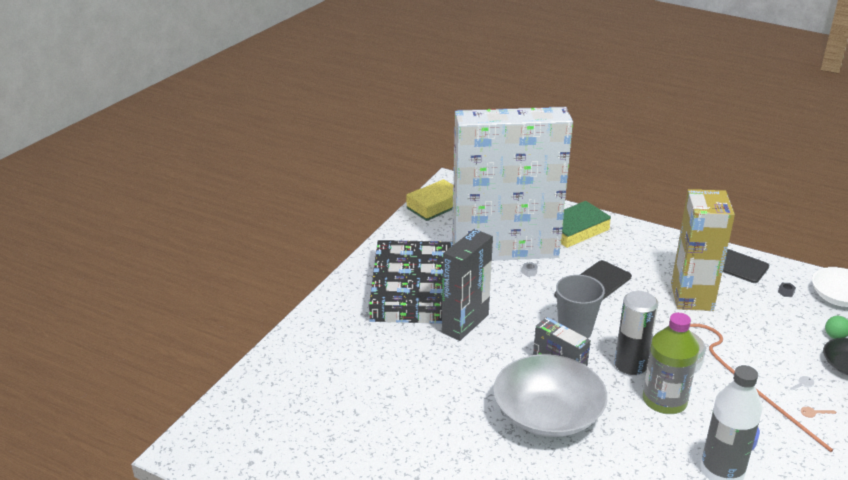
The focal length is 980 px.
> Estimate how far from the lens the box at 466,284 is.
Roughly 5.1 ft from the viewpoint.
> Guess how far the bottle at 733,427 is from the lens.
About 4.3 ft.
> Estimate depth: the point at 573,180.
That's 10.8 ft.
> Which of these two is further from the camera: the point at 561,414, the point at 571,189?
The point at 571,189 is more distant.
